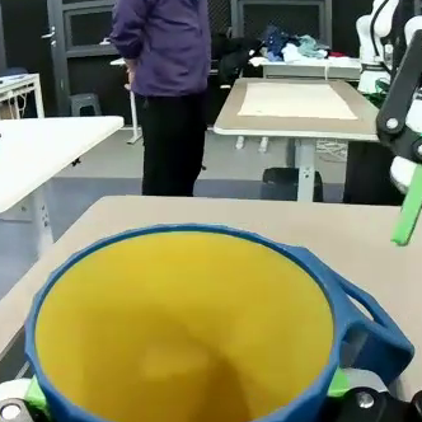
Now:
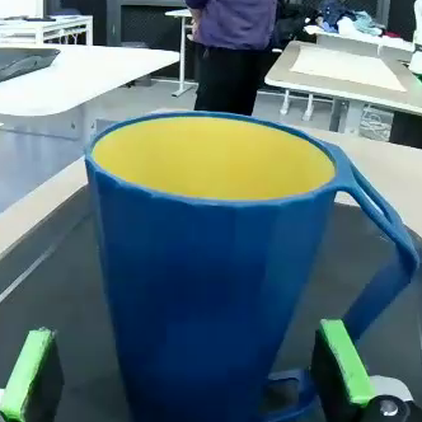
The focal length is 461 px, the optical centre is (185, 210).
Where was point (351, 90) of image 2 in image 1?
[303, 128]
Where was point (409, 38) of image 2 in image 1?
[356, 56]
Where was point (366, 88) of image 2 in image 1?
[318, 122]
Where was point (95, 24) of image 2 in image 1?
[43, 81]
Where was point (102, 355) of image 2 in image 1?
out of view
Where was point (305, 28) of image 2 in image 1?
[250, 61]
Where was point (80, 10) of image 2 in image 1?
[26, 68]
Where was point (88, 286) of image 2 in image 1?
out of view
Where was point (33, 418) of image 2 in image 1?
on the gripper
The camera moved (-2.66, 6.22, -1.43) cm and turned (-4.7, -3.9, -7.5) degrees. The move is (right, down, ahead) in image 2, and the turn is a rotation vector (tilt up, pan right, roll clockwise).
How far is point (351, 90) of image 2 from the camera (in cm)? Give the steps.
Same point in image 1: (303, 128)
Lens distortion: too large to triangulate
Estimated depth ≈ 133.8 cm
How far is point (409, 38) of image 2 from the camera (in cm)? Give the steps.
Same point in image 1: (356, 56)
Lens distortion: too large to triangulate
Estimated depth ≈ 354.9 cm
